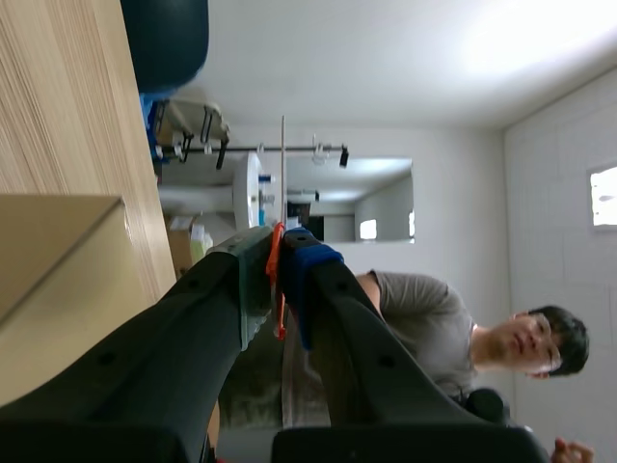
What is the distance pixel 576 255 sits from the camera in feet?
6.398

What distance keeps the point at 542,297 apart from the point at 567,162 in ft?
2.579

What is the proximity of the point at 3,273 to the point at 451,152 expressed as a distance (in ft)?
8.762

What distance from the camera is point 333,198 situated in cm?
317.6

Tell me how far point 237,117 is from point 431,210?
1.390 meters

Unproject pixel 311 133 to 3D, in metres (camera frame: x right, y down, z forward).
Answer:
(-0.017, -0.638, 2.517)

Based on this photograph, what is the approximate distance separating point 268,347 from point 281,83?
4.426 feet

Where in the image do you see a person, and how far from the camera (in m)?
(454, 329), 0.990 m

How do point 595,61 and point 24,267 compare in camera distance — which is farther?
point 595,61

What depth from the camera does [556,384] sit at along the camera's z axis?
2.102m

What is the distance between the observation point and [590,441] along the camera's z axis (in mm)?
1888

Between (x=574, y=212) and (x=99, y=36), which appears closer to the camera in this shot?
(x=99, y=36)

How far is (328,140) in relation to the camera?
252.2 centimetres

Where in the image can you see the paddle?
(282, 164)

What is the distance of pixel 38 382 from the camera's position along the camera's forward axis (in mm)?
107

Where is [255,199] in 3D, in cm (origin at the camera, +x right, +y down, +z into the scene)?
(-36.4, -18.8, 235.4)

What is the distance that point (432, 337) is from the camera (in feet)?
3.203

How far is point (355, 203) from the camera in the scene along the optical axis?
3.070 metres

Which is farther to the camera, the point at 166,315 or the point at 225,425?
the point at 225,425
